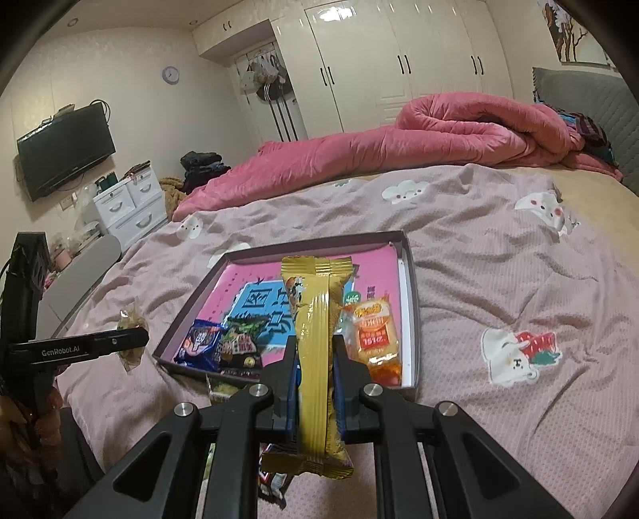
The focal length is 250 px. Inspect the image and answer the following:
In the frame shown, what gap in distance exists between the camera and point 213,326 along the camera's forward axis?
0.924ft

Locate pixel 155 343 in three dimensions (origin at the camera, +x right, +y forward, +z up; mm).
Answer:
(-245, 306, -97)

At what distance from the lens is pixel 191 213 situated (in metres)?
0.729

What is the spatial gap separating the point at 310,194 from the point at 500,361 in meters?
0.501

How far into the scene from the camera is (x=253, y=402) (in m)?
0.072

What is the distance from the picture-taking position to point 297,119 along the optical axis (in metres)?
2.763

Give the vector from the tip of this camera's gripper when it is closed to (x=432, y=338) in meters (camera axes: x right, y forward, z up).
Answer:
(0.110, 0.083, -0.020)

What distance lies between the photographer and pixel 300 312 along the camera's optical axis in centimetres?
12.2

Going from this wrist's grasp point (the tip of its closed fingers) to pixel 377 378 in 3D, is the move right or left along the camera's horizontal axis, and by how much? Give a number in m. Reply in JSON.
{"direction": "right", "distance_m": 0.047}

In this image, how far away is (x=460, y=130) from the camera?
633 mm

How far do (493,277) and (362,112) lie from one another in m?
2.534

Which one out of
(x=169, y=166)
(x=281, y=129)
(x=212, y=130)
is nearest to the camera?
(x=169, y=166)

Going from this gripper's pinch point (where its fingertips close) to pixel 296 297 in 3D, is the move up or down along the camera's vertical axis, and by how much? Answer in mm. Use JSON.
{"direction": "up", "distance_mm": 27}

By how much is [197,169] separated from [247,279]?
206.8 cm

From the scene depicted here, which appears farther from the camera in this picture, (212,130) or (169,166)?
(212,130)

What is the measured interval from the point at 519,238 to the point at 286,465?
346 mm

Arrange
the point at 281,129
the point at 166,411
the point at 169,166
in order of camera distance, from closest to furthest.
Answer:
the point at 166,411
the point at 169,166
the point at 281,129

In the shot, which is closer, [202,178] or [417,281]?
[417,281]

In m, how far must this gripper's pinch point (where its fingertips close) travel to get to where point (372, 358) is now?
0.078

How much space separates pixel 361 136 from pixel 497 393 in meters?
0.757

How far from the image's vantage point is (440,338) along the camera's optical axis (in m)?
0.209

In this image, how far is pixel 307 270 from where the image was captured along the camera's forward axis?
14.0cm

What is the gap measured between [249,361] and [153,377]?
0.151 metres

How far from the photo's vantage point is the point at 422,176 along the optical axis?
17.66 inches

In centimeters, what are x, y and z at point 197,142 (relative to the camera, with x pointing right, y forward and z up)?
(-129.5, 212.4, 148.2)

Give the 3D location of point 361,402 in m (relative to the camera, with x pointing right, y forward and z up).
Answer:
(0.015, 0.075, -0.042)

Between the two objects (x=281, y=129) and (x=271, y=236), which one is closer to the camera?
(x=271, y=236)
